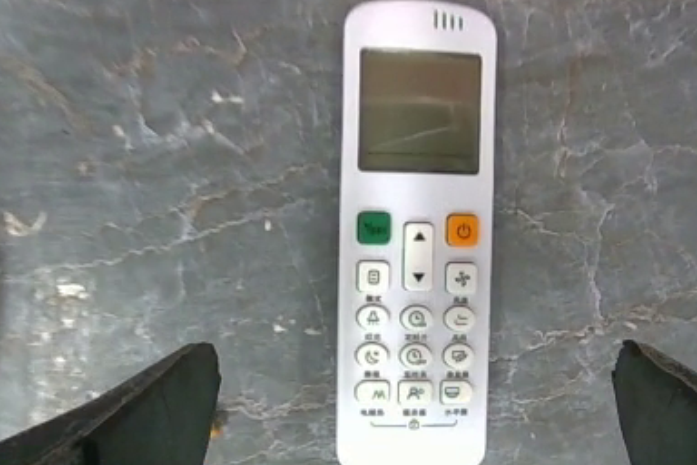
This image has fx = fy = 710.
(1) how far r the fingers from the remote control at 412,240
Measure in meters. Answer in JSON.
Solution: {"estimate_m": 0.066}
